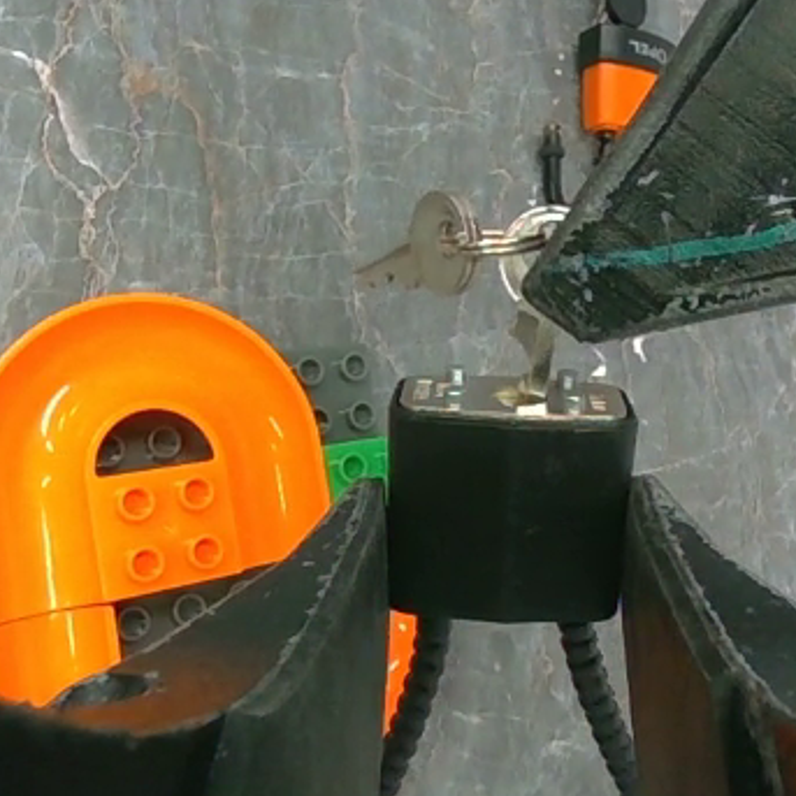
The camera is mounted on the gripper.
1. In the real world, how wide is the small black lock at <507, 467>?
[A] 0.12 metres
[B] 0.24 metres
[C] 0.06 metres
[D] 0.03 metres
D
